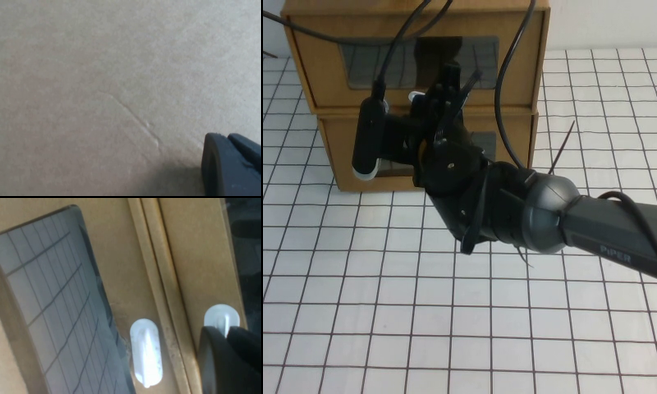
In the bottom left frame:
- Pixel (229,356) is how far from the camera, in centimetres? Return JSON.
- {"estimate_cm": 8.0}
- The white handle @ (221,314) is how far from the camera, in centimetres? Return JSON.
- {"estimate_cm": 12.1}
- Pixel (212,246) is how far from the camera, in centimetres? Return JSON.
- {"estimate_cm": 11.8}
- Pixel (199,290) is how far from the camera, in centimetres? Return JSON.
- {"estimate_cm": 12.5}
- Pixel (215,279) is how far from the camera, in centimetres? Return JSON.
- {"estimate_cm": 12.1}
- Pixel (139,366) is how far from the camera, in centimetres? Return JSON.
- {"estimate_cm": 13.9}
